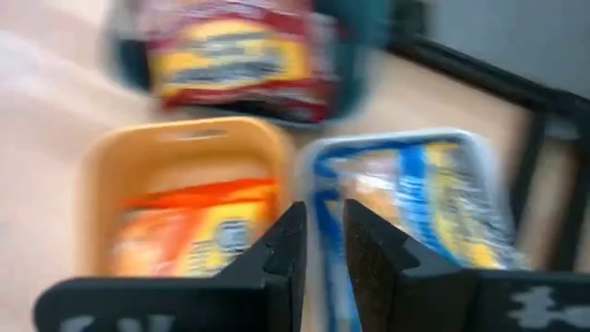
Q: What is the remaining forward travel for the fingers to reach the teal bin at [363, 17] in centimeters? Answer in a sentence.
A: In the pointing direction, the distance still to close between the jaws and the teal bin at [363, 17] is 20.9cm.
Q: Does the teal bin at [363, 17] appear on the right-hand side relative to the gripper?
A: yep
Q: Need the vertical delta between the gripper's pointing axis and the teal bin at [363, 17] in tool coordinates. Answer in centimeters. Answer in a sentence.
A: In the eye-in-hand camera, the up/down gap between the gripper's aim and the teal bin at [363, 17] is 8.9cm up.
